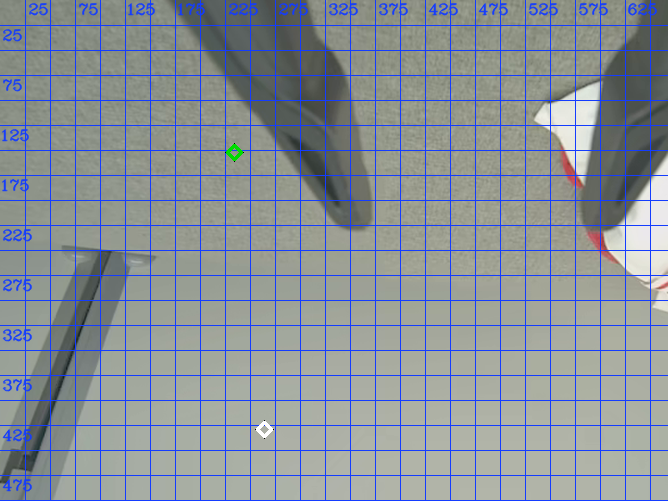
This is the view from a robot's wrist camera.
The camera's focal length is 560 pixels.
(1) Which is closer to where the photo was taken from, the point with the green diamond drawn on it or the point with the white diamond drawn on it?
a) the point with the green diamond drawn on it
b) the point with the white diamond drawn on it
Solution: a
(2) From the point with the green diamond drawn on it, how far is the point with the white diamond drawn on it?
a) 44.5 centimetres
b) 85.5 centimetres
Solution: a
